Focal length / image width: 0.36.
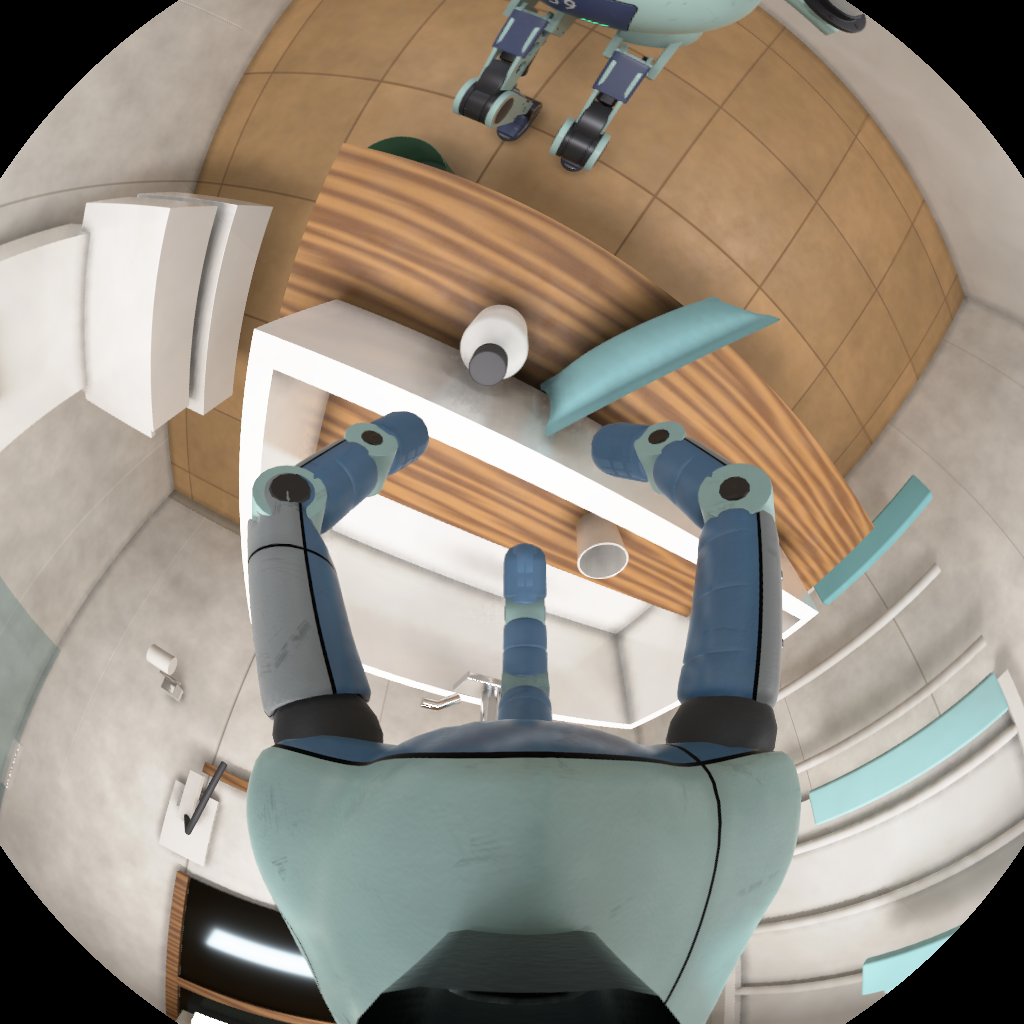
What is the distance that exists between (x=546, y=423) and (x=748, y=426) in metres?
0.287

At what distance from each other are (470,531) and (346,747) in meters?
0.487

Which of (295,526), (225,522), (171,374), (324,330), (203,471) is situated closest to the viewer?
(295,526)

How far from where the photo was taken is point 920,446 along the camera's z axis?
2.868 ft

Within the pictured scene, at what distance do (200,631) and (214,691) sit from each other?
27.6 centimetres

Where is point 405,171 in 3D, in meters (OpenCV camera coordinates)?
(-0.104, -0.332, 0.239)

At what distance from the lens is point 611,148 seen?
2.106ft

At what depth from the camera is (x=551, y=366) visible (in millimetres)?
374

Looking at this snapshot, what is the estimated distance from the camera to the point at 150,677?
84.1cm

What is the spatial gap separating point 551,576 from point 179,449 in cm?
185.0

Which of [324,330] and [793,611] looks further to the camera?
[793,611]

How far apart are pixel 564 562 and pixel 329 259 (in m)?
0.515

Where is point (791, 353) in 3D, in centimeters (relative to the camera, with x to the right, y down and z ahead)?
(100.6, -57.1, 97.1)

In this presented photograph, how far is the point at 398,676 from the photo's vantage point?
518 millimetres

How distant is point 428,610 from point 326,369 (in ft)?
1.619

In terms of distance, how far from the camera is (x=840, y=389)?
1017 mm

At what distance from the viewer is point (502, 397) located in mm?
320

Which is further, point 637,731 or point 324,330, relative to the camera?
point 637,731

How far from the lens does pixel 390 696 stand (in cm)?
141.6

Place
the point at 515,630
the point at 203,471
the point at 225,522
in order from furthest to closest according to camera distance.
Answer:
the point at 225,522, the point at 203,471, the point at 515,630

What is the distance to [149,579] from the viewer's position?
1076mm

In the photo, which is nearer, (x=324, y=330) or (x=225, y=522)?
(x=324, y=330)

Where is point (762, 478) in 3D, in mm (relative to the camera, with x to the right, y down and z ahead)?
(55, -7, 67)
